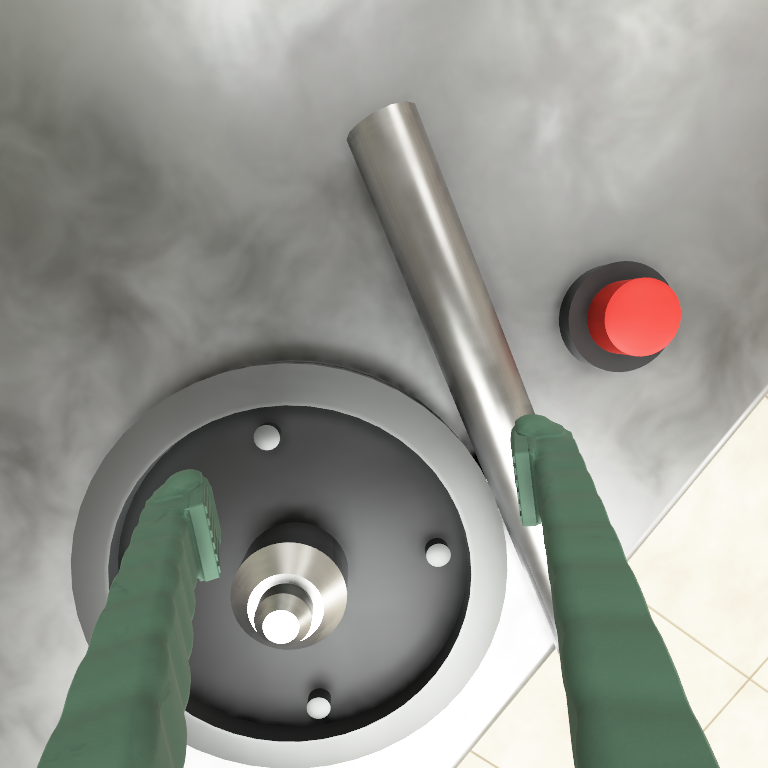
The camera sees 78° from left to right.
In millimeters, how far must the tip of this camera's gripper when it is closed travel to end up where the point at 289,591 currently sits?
89

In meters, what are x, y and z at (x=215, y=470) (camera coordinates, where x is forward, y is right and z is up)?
(0.301, -0.108, -0.055)

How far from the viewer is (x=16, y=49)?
0.277 meters

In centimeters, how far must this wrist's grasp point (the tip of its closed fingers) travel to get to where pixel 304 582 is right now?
8.8

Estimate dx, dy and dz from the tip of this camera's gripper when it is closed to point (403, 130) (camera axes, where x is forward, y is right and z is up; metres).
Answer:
(0.024, 0.019, 0.183)

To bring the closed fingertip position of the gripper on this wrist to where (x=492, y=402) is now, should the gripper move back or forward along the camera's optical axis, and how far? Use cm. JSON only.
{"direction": "forward", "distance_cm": 4.6}

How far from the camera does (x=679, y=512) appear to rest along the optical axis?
1.201m

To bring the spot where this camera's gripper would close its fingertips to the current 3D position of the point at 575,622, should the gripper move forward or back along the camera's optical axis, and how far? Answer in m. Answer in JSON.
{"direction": "back", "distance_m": 0.136}

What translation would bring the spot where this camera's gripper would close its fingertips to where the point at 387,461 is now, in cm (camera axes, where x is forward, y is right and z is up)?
(7.6, 1.1, -0.3)

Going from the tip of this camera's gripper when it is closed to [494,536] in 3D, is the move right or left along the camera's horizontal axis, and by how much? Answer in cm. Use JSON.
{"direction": "right", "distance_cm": 8.1}

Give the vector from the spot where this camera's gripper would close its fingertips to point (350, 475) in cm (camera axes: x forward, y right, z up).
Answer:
(7.7, -1.3, -1.2)

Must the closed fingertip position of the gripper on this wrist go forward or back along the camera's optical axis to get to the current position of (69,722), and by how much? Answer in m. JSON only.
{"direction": "back", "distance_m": 0.142}

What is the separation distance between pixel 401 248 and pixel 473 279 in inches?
1.76

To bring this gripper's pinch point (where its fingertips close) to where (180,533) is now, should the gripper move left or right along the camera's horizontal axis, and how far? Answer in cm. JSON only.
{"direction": "left", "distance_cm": 6.5}

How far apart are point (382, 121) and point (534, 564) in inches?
10.85

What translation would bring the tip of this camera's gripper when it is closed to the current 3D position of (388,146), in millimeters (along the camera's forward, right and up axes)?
(24, 11, 175)

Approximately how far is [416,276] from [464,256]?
0.029 m

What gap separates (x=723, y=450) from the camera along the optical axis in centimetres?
118.3

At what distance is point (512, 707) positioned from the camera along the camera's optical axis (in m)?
1.258

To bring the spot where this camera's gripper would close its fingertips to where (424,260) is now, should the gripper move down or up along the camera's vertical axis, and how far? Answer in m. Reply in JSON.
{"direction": "up", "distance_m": 0.116}
